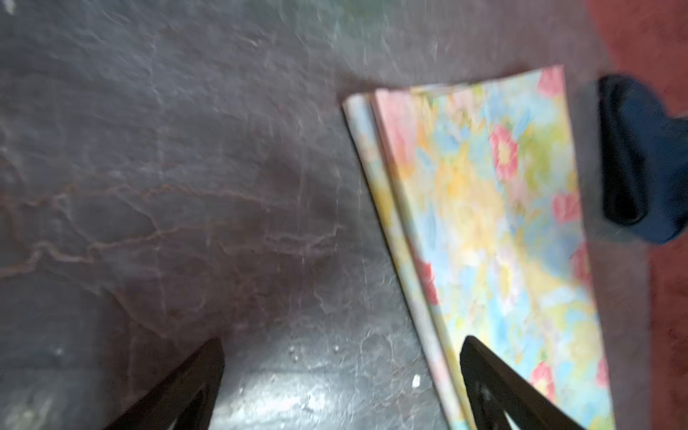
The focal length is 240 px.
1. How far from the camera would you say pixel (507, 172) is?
About 0.203 m
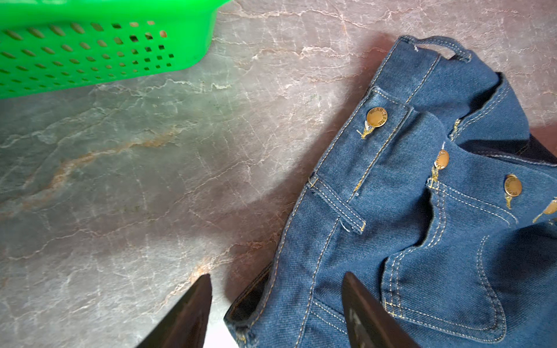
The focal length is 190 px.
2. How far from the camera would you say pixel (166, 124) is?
About 0.154 m
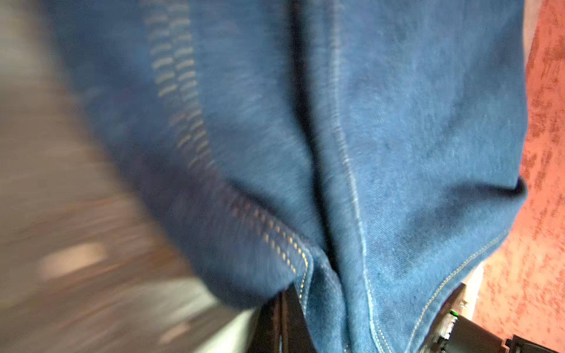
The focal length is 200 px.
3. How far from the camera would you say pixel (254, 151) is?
About 0.070 m
